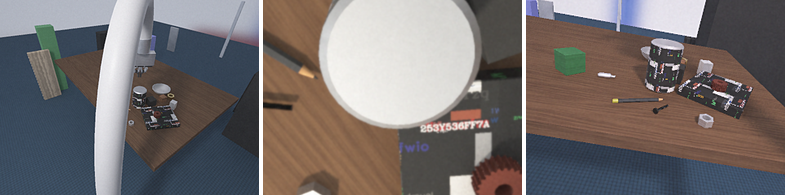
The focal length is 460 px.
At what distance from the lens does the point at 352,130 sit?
0.34 m

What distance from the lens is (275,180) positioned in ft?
1.15

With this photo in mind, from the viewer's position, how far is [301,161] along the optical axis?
13.66 inches

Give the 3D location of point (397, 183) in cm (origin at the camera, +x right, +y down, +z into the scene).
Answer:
(0.4, 6.7, 35.9)

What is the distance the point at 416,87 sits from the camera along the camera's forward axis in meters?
0.21

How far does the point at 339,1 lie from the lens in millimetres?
199

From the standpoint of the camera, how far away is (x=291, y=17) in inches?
12.05

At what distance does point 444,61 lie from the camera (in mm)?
209

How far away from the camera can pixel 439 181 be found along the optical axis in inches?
13.20

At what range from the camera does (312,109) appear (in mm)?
332

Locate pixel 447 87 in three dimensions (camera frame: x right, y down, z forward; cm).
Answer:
(2.5, -0.5, 21.3)
